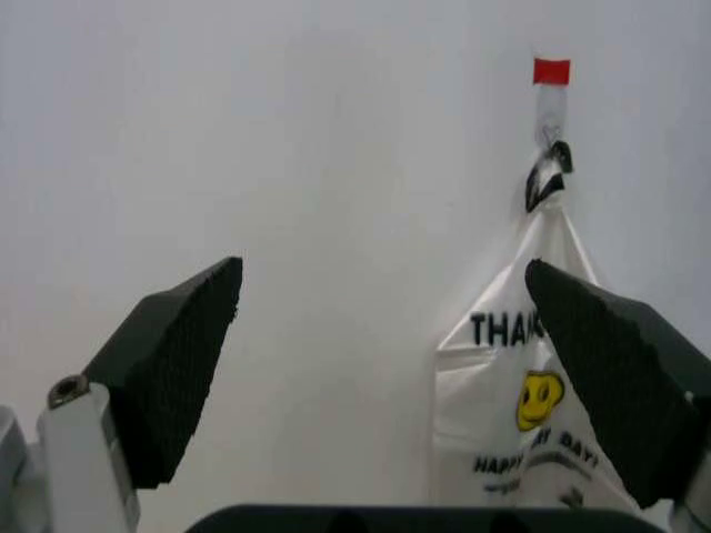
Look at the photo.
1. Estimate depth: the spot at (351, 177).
Approx. 466 millimetres
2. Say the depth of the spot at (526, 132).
Approx. 477 millimetres
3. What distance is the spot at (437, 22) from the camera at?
Approx. 453 millimetres
